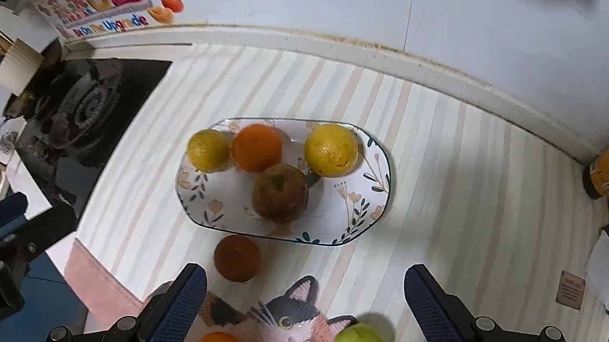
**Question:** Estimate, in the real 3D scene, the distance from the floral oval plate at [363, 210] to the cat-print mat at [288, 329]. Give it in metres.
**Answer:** 0.165 metres

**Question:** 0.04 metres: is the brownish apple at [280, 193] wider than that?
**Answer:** yes

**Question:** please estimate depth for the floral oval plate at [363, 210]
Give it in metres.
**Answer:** 0.311 metres

